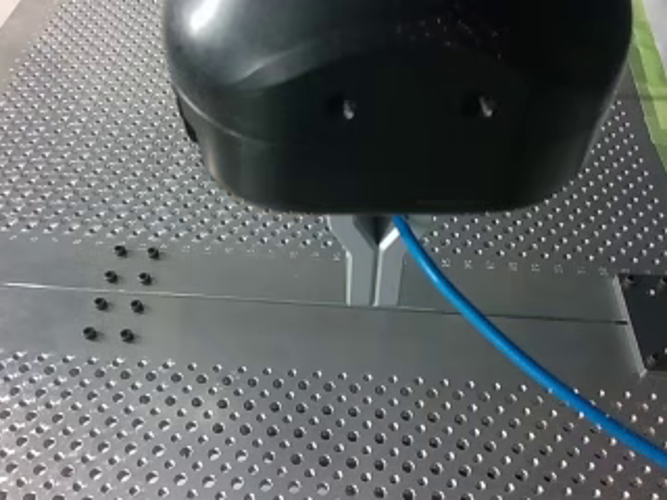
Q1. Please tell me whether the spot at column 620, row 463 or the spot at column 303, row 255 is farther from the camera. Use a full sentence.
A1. In this photo, of the spot at column 620, row 463 and the spot at column 303, row 255, the more distant one is the spot at column 303, row 255.

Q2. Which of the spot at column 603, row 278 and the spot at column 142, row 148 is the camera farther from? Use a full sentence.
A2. Depth comparison of the spot at column 603, row 278 and the spot at column 142, row 148: the farther is the spot at column 142, row 148.

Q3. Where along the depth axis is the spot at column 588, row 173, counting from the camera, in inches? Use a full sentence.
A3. Seen from the camera, the spot at column 588, row 173 lies at a depth of 24.6 in.

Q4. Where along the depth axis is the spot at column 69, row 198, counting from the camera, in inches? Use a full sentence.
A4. The camera is separated from the spot at column 69, row 198 by 23.6 in.

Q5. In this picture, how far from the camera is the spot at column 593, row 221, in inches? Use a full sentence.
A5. From the viewpoint of this photo, the spot at column 593, row 221 is 23.1 in away.

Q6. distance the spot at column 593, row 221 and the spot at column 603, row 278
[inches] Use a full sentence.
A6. The spot at column 593, row 221 and the spot at column 603, row 278 are 2.6 in apart.

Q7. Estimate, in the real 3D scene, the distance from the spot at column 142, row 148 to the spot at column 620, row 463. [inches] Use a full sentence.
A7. Taking depth into account, the spot at column 142, row 148 and the spot at column 620, row 463 are 20.3 in apart.

